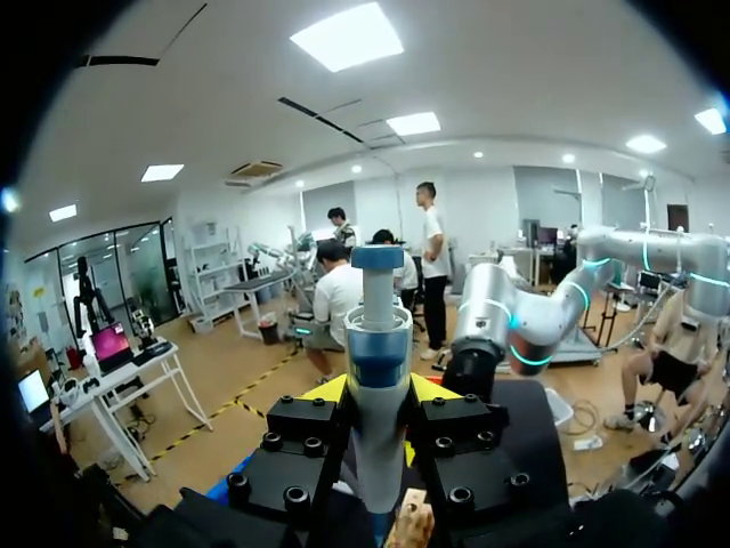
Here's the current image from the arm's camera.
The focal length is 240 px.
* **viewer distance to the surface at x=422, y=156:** 3909 millimeters
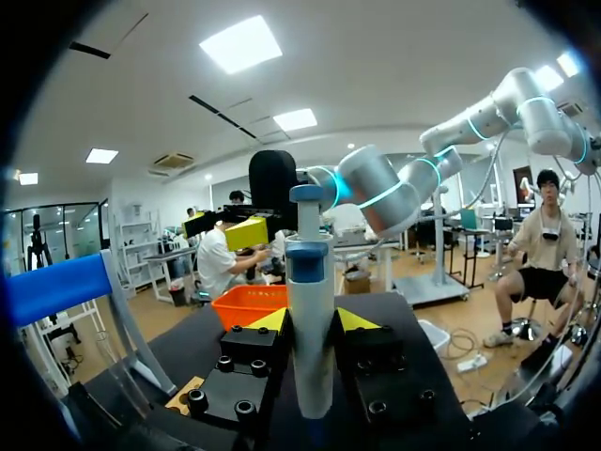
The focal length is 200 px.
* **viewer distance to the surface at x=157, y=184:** 4067 millimeters
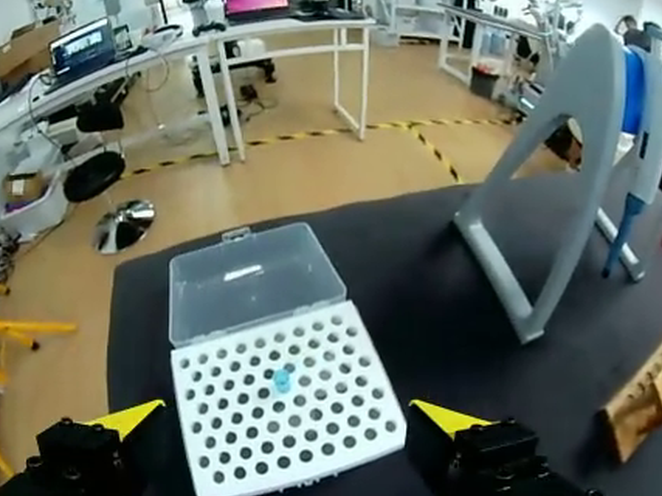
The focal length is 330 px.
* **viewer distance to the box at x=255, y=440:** 159 millimeters
